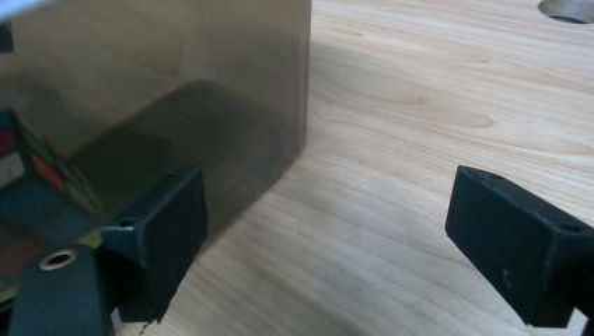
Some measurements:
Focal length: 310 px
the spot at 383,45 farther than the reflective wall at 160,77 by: 0.166 metres
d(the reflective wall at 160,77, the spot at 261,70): 0.040 metres
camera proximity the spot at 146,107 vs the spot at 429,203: The spot at 146,107
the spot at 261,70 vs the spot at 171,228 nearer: The spot at 171,228
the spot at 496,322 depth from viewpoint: 0.118 metres
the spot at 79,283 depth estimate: 0.053 metres
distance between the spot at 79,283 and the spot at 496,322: 0.139 metres
